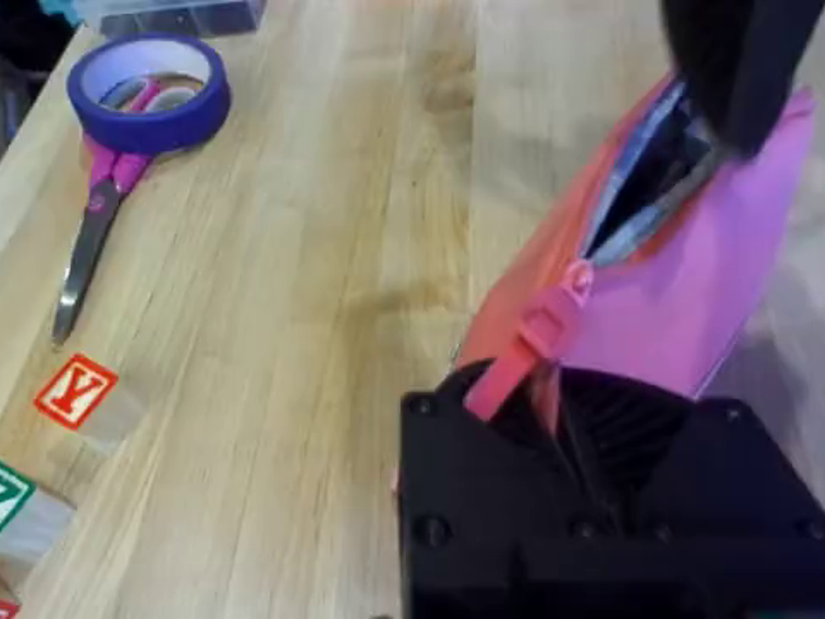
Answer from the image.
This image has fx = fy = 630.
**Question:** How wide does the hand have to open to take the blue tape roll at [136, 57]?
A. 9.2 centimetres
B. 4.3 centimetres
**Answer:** A.

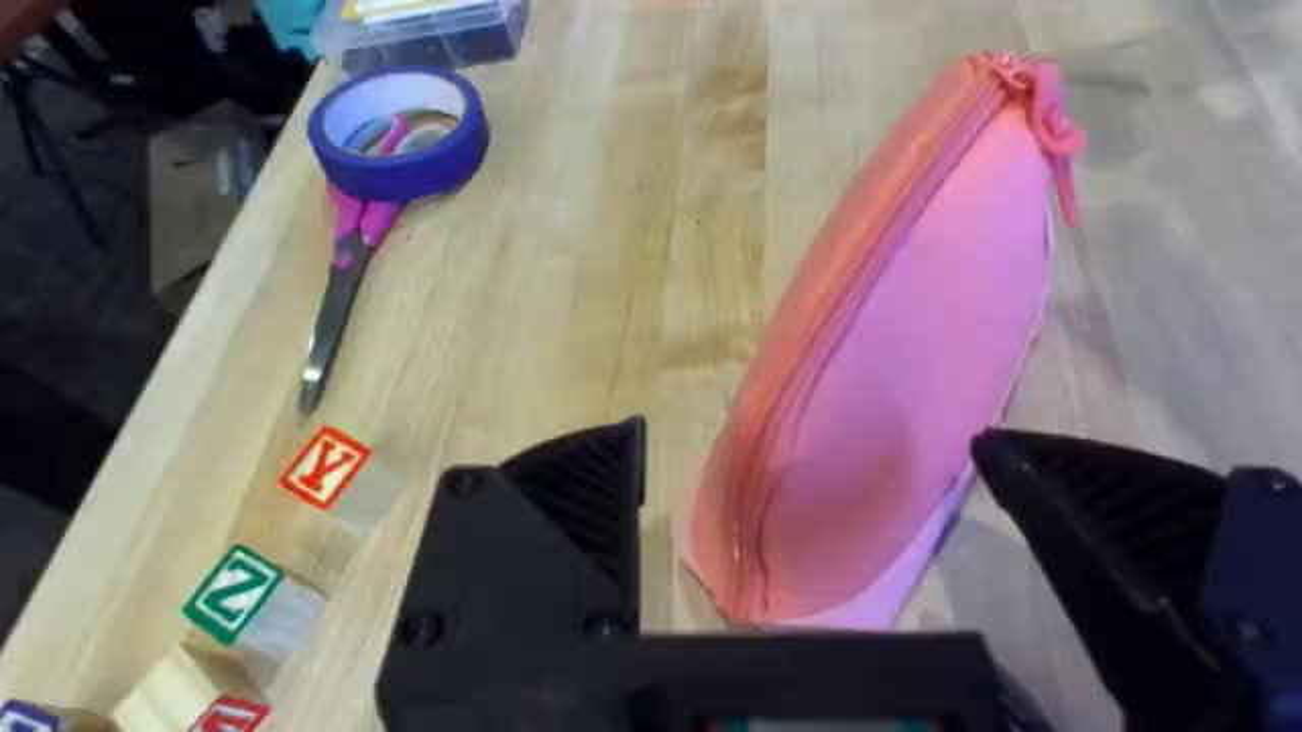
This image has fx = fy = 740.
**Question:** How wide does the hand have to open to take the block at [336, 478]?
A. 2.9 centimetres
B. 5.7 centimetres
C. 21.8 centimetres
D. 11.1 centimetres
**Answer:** A.

